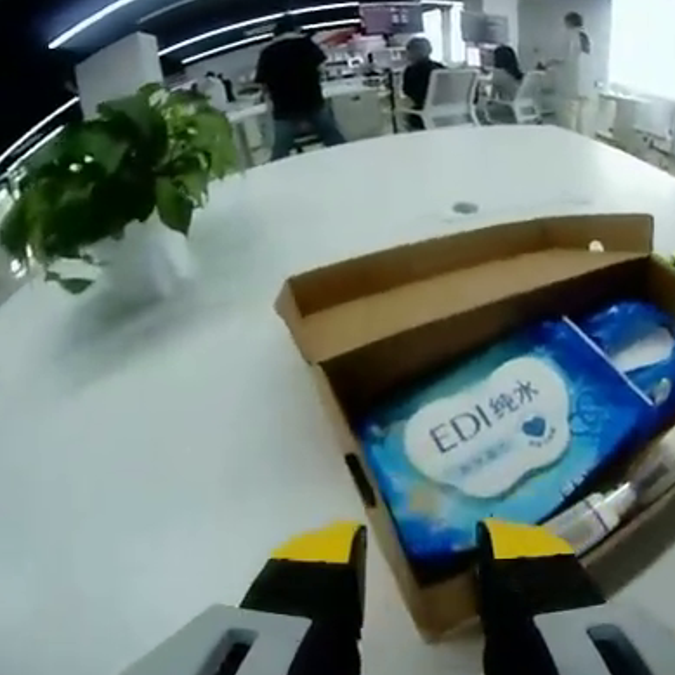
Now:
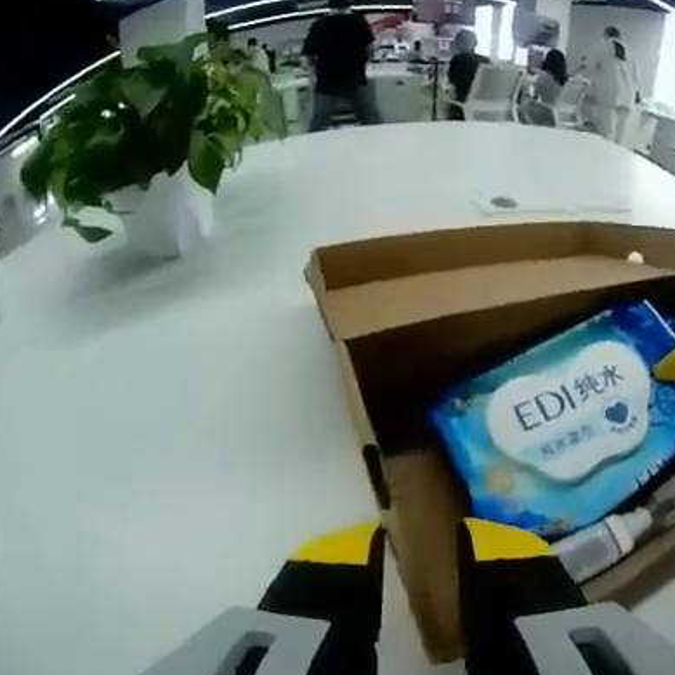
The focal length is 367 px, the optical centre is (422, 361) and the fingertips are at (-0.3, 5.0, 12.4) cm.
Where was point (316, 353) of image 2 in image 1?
[295, 378]
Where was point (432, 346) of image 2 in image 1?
[401, 358]
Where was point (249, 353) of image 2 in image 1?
[234, 384]
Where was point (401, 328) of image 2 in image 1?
[373, 344]
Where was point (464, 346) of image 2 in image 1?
[431, 354]
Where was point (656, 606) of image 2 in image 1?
[652, 580]
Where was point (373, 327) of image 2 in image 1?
[347, 346]
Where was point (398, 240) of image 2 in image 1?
[364, 260]
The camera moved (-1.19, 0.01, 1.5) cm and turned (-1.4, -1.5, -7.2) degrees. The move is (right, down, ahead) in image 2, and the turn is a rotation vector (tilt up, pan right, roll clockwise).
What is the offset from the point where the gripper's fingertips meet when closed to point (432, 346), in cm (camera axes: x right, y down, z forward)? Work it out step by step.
Same point in image 1: (401, 358)
Lens distortion: small
Without the rotation = (401, 358) rotated by (1.4, 1.5, 7.2) degrees = (412, 347)
Parallax in x = 412 - 432 = -20 px
Pixels from centre = 412 - 422 = -10 px
Depth = (focal length × move right - pixels from centre × move ahead) / parallax = (367 × (-1.19) - (-10) × 1.5) / (-20) = (-436.73 - (-15)) / (-20) = -421.73 / (-20) = 21.1 cm
Right of the camera = (x - centre x) × depth / focal length = (432 - 422) × 21.1 / 367 = 0.6 cm
Down from the camera = (y - centre y) × depth / focal length = (346 - 361) × 21.1 / 367 = -0.9 cm
From the fingertips = (right, down, depth) - fingertips = (0.6, -0.9, 21.1) - (-0.3, 5.0, 12.4) = (0.9, -5.9, 8.7) cm
If I closed now, would that point be between the fingertips? no
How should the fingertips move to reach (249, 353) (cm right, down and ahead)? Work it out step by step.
Same point in image 1: (234, 384)
Lens distortion: too large to triangulate
Estimated depth ≈ 29.6 cm
Right of the camera ≈ -15.2 cm
Down from the camera ≈ -0.8 cm
From the fingertips = (right, down, depth) - fingertips = (-15.2, -0.8, 29.6) - (-0.3, 5.0, 12.4) = (-14.9, -5.8, 17.2) cm
If I closed now, would that point be between the fingertips? no
